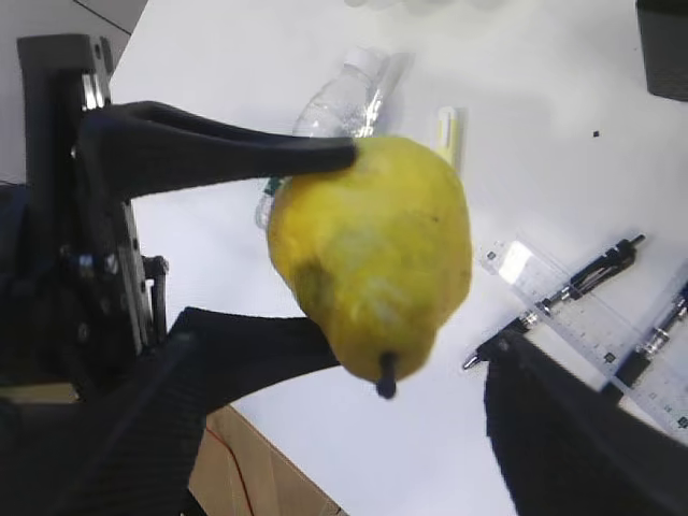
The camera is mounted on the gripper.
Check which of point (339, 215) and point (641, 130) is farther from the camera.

point (641, 130)

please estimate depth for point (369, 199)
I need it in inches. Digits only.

5.8

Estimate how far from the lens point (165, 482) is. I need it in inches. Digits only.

3.8

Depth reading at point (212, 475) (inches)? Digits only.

61.0

